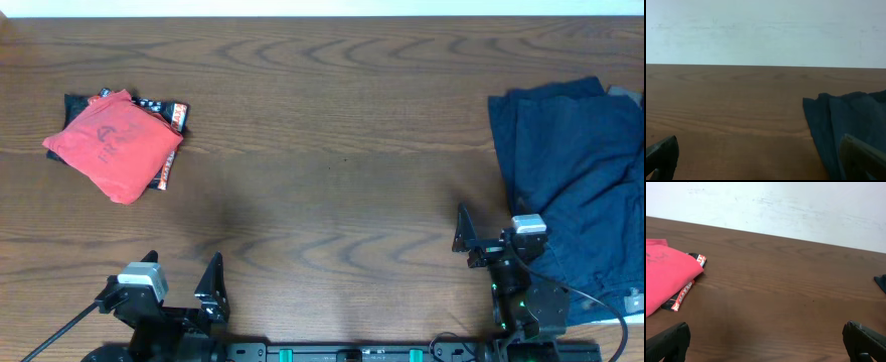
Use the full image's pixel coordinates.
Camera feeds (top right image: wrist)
Relative to the end effector, the dark navy garment at (870, 119) falls on the right.
For the fingertips to be even with the dark navy garment at (870, 119), the arm must advance 20.3 cm.
